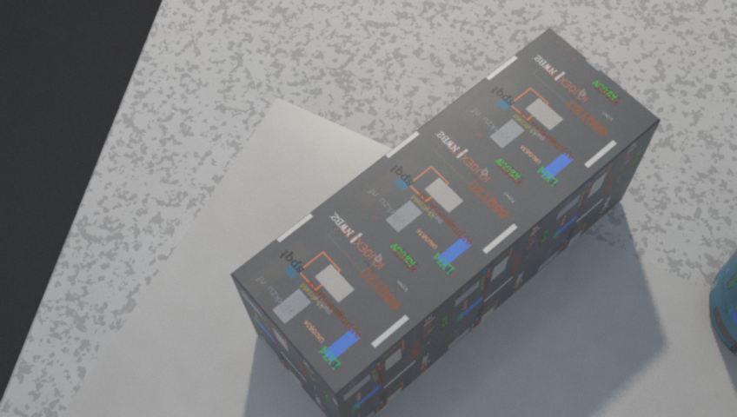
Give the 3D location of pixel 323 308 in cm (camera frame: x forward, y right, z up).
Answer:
(37.2, -1.8, -4.1)

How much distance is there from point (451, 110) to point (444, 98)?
0.102 meters

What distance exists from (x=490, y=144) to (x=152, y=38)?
9.39 inches

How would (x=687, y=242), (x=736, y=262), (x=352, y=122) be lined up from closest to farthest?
(x=736, y=262)
(x=687, y=242)
(x=352, y=122)

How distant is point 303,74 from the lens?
523 millimetres

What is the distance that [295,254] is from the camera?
0.383 metres

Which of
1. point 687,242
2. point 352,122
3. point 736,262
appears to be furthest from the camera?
point 352,122

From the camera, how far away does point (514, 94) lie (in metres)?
0.415

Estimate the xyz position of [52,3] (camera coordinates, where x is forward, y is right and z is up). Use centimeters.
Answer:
(138.7, -48.5, 31.6)

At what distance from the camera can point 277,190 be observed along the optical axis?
0.489 metres

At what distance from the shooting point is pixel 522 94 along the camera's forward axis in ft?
1.362

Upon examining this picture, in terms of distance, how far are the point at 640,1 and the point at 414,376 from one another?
27.0 cm

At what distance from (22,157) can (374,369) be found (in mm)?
1031

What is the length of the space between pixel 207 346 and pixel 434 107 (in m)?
0.182

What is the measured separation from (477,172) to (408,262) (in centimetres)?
5.3

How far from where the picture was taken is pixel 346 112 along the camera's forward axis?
511 millimetres

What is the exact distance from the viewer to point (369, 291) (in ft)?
1.229

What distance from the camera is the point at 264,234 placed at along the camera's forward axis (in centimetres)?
47.8

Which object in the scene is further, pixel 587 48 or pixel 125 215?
pixel 587 48

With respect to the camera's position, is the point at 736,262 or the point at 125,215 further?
the point at 125,215

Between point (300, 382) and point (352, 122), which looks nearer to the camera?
point (300, 382)

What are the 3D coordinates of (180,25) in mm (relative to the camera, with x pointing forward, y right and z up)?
(542, -113, 110)

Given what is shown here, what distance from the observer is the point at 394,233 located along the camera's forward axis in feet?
1.267
